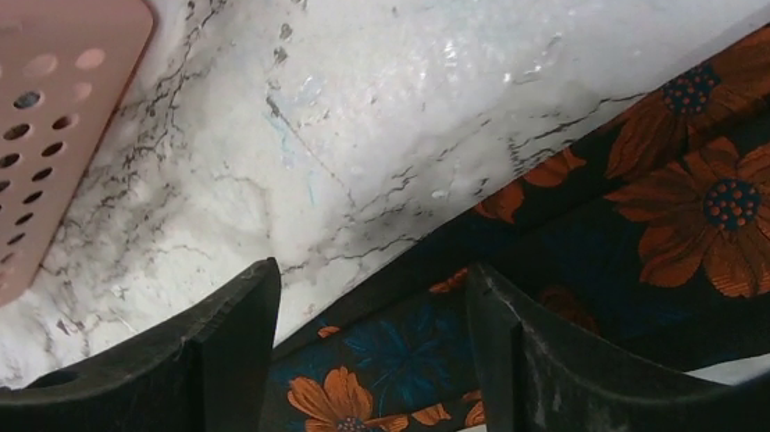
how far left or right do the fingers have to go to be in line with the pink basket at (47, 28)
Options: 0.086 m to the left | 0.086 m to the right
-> 0.086 m to the left
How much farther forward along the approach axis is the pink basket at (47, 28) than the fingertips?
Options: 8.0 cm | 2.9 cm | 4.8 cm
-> 4.8 cm
